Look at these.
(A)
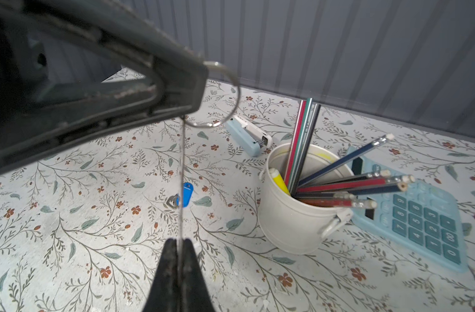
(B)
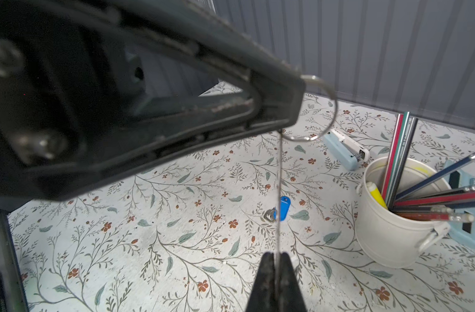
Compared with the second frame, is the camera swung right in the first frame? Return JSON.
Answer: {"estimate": "yes"}
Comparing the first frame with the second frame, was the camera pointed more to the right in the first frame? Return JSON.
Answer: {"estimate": "yes"}
